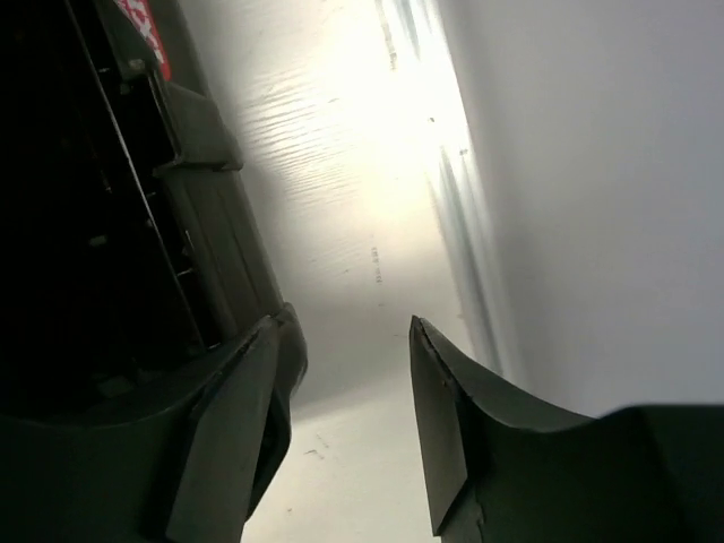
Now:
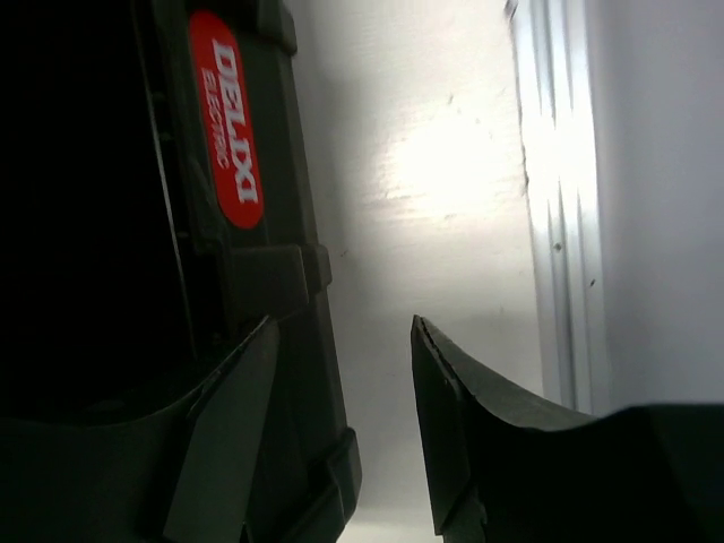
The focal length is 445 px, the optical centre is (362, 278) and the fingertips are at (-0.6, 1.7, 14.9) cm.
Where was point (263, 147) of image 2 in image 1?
[158, 15]
